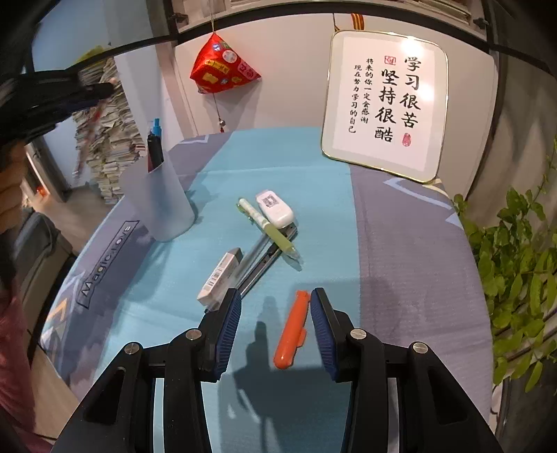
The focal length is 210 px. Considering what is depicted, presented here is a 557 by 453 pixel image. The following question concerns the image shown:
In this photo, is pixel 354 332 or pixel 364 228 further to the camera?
pixel 364 228

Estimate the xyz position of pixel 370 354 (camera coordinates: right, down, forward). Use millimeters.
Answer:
(36, 45, 68)

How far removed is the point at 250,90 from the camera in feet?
1.813

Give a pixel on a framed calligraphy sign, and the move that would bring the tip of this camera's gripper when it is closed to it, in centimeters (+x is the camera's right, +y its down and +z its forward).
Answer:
(385,105), offset (16.0, -23.4, 11.5)

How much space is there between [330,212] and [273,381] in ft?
0.617

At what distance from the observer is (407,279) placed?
0.175m

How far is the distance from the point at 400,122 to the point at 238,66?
1.503ft

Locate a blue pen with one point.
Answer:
(157, 130)

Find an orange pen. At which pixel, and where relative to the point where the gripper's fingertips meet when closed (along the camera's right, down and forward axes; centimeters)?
[292,331], offset (1.1, 3.5, 2.3)

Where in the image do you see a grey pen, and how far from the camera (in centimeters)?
(262, 263), 20.4 centimeters

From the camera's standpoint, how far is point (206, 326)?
83 mm

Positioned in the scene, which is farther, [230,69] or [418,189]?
[230,69]

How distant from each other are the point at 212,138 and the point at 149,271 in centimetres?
37.3

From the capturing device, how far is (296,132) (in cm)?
41.4

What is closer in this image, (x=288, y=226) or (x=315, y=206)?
(x=288, y=226)

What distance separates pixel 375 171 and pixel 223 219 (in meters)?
0.230

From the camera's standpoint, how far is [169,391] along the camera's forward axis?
46mm

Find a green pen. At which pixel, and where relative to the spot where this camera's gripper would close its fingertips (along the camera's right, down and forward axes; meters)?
(268, 227), offset (-0.009, -0.047, 0.086)

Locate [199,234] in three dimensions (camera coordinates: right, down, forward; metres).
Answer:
(-0.094, -0.004, 0.251)

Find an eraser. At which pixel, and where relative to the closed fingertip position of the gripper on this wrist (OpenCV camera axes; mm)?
(219,275), offset (-53, -2, 60)

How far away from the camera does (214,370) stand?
62mm

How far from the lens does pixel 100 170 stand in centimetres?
107.9

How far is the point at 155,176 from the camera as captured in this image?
19.3 cm
